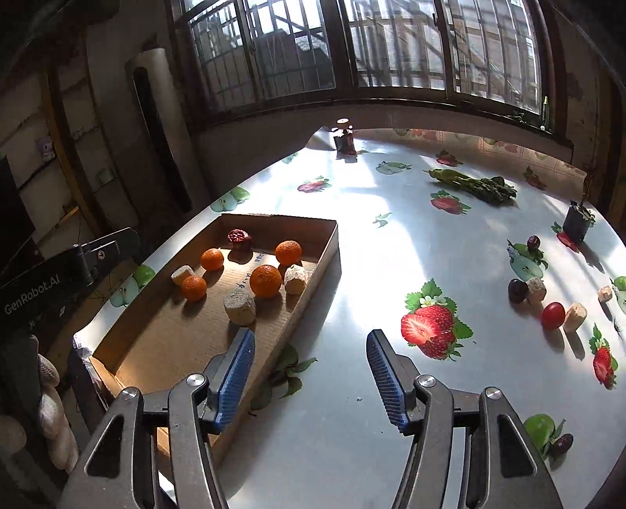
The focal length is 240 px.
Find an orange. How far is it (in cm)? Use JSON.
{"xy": [266, 280], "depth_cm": 24.8}
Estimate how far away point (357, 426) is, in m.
0.154
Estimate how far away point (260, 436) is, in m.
0.158
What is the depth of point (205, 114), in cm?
168.5
